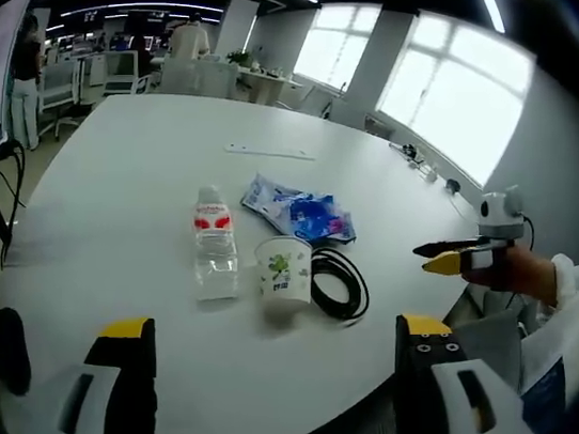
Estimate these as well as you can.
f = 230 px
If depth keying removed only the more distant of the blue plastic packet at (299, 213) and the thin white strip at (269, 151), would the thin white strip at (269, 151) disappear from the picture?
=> yes
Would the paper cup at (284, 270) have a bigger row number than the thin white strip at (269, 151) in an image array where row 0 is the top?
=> yes
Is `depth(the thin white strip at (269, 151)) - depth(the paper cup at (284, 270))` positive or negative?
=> positive
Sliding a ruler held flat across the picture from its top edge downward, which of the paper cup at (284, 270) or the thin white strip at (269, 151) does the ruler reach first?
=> the thin white strip
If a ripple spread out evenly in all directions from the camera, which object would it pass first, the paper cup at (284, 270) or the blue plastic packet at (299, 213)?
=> the paper cup
